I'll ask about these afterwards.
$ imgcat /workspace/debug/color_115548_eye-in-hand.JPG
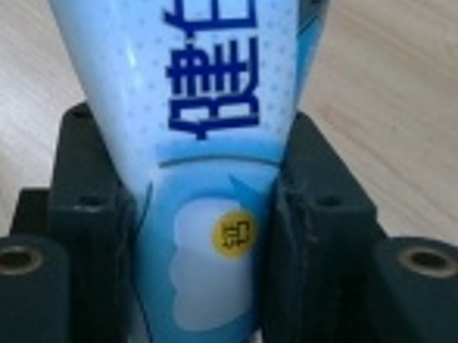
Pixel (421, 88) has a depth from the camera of twenty-eight centimetres.
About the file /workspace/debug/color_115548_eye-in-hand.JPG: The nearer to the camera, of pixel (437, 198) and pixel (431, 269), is pixel (431, 269).
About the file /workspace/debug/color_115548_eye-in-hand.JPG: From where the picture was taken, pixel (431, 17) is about twenty-nine centimetres away.
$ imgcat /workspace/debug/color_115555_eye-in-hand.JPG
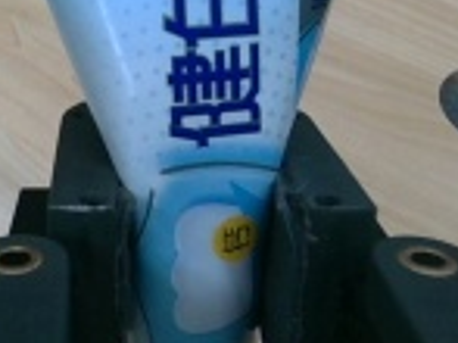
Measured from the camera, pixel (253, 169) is eight centimetres away.
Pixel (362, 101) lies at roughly thirty-seven centimetres from the camera.
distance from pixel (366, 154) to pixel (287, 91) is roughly twenty-eight centimetres
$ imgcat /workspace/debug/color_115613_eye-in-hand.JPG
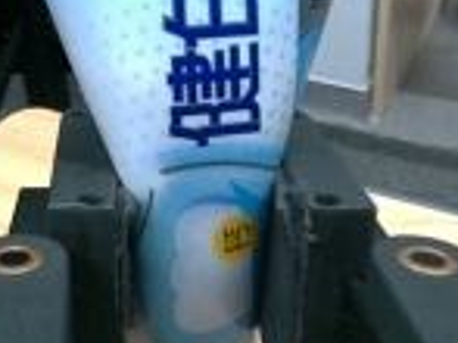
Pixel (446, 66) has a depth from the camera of one hundred seventy-five centimetres.
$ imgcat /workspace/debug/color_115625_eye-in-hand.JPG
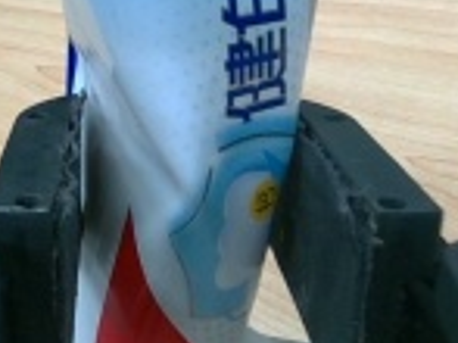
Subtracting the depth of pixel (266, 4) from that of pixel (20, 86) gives twenty-six centimetres.
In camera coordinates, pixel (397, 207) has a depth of seven centimetres.
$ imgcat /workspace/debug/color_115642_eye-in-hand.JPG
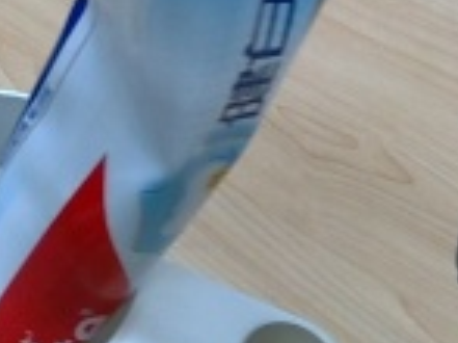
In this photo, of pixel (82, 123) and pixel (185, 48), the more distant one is pixel (82, 123).
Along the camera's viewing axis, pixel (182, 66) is nine centimetres out.
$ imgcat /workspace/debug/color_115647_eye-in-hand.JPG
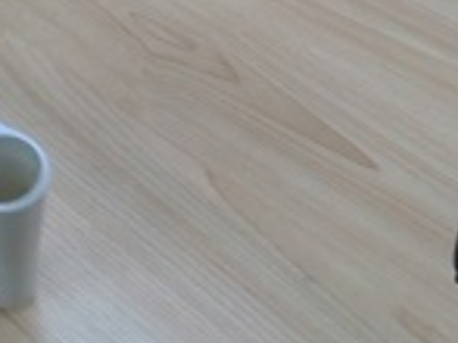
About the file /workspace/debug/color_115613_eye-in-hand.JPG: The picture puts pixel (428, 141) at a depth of one hundred fifty-one centimetres.
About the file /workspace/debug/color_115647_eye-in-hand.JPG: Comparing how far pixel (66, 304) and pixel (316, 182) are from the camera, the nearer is pixel (66, 304).
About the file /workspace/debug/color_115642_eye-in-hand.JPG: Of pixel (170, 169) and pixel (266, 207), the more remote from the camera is pixel (266, 207).
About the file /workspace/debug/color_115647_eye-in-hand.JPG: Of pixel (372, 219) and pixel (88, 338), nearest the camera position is pixel (88, 338).
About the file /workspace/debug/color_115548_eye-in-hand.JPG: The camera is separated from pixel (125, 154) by eight centimetres.
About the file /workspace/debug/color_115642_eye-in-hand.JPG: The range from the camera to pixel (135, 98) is ten centimetres.
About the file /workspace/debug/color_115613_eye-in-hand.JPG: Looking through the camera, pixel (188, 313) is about nine centimetres away.
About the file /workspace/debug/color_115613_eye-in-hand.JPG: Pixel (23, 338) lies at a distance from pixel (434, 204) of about one hundred thirty-six centimetres.
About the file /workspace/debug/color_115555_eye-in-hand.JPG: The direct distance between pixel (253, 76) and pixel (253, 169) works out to one centimetre.
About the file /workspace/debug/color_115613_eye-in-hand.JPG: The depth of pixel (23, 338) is six centimetres.
